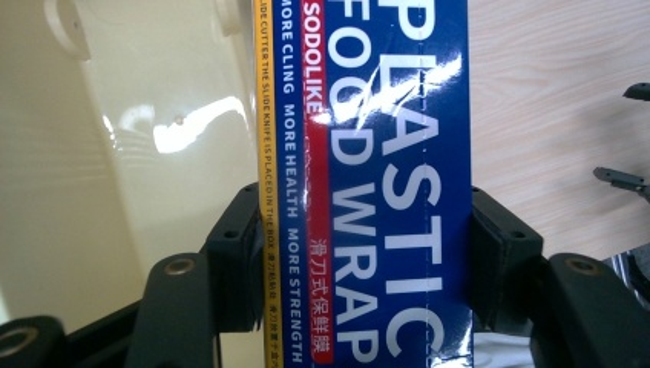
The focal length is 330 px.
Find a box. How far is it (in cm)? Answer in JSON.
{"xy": [362, 71], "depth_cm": 8.1}
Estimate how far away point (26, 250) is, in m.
0.186
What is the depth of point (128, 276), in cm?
28.4
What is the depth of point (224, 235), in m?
0.072
